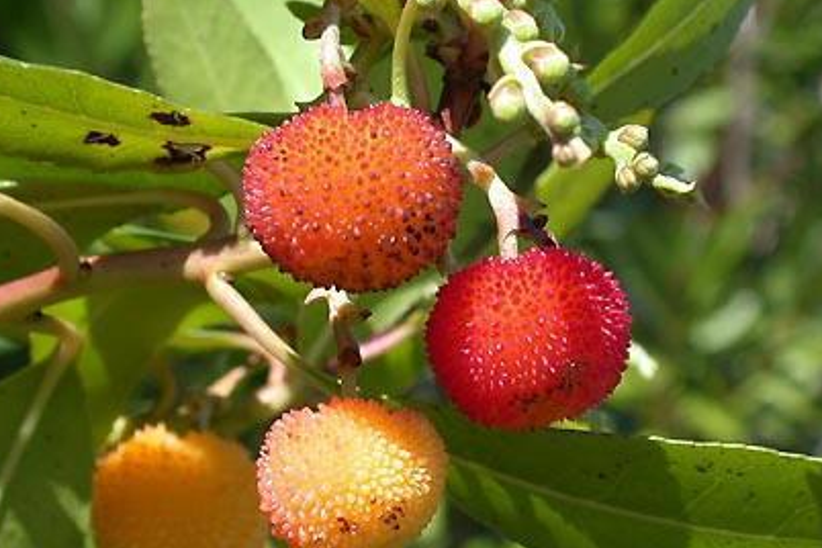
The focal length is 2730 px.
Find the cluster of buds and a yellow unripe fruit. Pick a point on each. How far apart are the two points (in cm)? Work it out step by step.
Cluster of buds: at (522, 60), depth ≈ 26.3 cm
Yellow unripe fruit: at (350, 481), depth ≈ 26.4 cm
Offset across the image ≈ 4.4 cm
Depth offset = 26.4 - 26.3 = 0.1 cm
Total distance = √(offset across the image² + depth offset²) = √(4.4² + 0.1²) = 4.4 cm
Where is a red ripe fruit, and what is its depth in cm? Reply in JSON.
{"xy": [354, 195], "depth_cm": 25.8}
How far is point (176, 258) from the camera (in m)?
0.306
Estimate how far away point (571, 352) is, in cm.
26.3
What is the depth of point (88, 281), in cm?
30.7
